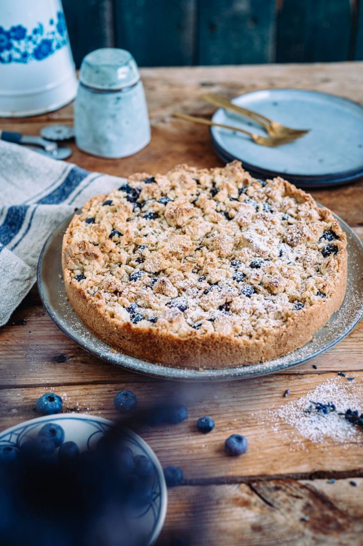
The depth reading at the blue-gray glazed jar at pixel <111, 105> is 931 millimetres.
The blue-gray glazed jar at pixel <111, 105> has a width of 80 millimetres.
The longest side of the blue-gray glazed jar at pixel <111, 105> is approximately 126 millimetres.
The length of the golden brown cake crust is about 259 millimetres.
